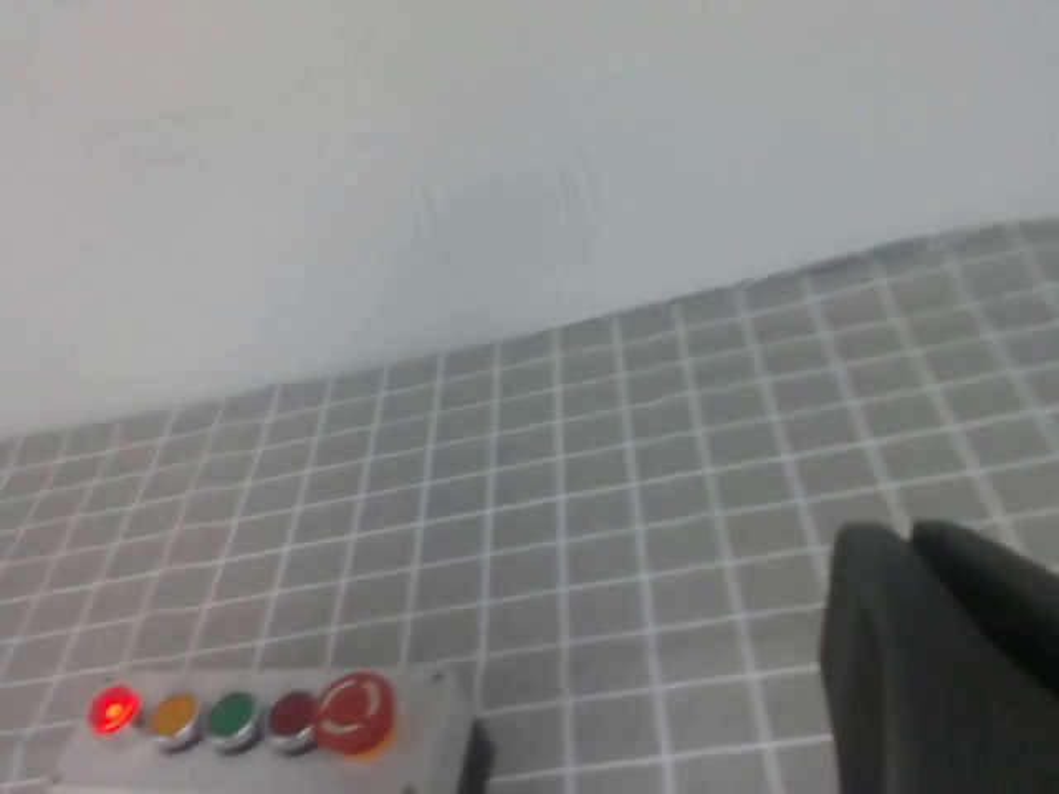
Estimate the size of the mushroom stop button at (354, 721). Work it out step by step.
Real size ≈ 3.5 cm
Edges: (354, 672), (354, 755)
Apparent size = 755 - 672 = 83 px
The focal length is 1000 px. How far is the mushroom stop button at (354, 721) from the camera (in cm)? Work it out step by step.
Distance from the camera = focal length × real size / apparent size = 1000 × 3.5 / 83 = 42.2 cm
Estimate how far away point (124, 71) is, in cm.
67.4
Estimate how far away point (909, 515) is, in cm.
55.2
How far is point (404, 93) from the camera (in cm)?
67.6
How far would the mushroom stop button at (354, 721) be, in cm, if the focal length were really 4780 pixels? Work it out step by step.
Distance from the camera = focal length × real size / apparent size = 4780 × 3.5 / 83 = 201.6 cm
